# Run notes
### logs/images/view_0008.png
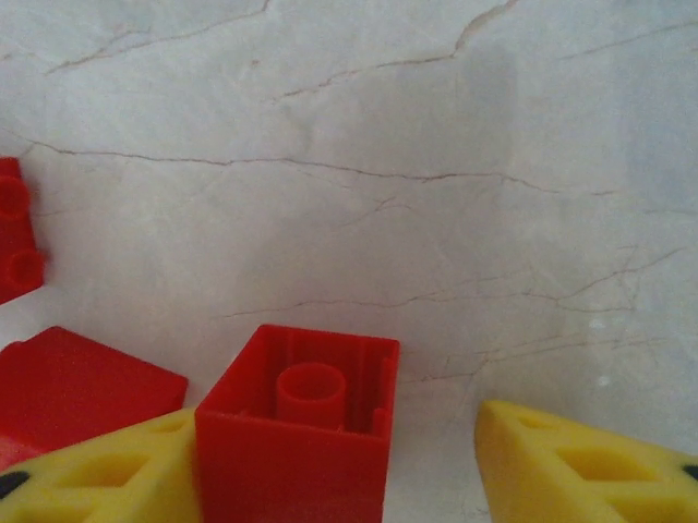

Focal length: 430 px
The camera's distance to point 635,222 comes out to 7.6 centimetres.
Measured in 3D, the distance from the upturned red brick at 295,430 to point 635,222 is 6.9 centimetres.
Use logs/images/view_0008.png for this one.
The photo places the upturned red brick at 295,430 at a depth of 6.8 centimetres.
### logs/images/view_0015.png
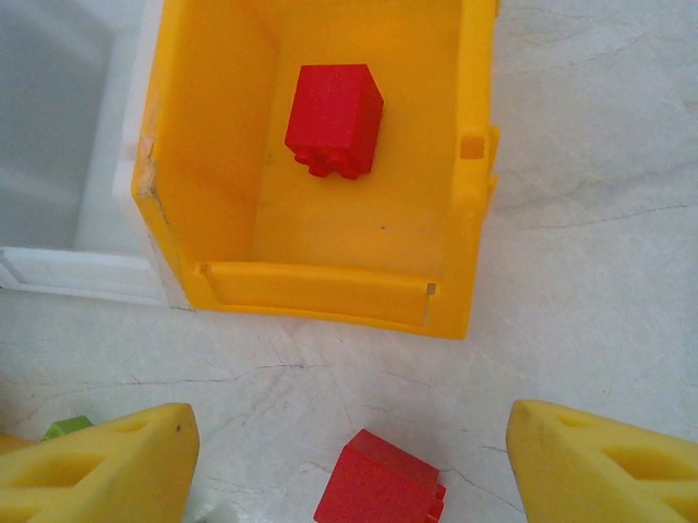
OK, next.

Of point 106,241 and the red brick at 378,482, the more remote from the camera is point 106,241.
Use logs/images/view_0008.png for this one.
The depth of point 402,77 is 7.5 centimetres.
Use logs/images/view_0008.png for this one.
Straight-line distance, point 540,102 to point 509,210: 1.9 centimetres.
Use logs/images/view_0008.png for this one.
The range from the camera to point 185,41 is 8.0 centimetres.
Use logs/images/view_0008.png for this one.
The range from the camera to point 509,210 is 7.9 centimetres.
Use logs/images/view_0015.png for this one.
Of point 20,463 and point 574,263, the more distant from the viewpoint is point 574,263.
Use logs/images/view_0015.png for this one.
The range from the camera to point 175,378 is 22.8 centimetres.
